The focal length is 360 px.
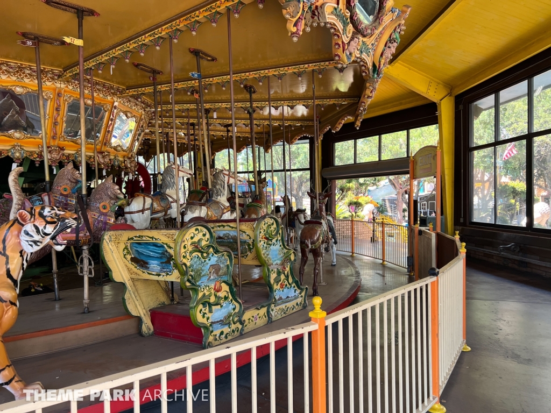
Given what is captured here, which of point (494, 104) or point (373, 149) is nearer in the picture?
point (494, 104)

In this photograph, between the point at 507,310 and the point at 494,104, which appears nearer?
the point at 507,310

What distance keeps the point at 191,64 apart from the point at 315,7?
2766mm

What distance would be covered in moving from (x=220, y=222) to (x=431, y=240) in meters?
3.44

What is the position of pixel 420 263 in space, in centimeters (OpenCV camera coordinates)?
(267, 106, 664)

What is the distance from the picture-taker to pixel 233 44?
15.0 ft

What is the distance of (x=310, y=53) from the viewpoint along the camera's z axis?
4727mm

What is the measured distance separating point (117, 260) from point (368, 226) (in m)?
7.68

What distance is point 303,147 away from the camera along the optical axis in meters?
15.0

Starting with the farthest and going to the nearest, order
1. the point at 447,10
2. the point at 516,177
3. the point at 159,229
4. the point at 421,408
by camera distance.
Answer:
1. the point at 516,177
2. the point at 447,10
3. the point at 159,229
4. the point at 421,408

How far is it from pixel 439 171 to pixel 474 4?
10.8 feet

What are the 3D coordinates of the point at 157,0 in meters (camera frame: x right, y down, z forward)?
(-1.04, -1.83, 3.19)

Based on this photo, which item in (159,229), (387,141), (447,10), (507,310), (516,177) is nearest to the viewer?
(159,229)

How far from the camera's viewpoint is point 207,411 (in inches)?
109

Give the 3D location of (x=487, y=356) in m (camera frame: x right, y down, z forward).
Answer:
(2.18, 1.55, 3.71)

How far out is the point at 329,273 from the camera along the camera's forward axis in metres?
6.89

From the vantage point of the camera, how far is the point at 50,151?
18.7 ft

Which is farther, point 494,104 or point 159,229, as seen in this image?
point 494,104

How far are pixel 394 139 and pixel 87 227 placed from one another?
9.97 metres

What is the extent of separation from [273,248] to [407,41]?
672 centimetres

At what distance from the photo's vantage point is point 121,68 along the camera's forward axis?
5.33 metres

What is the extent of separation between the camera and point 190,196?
645cm

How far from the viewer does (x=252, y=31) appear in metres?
4.22
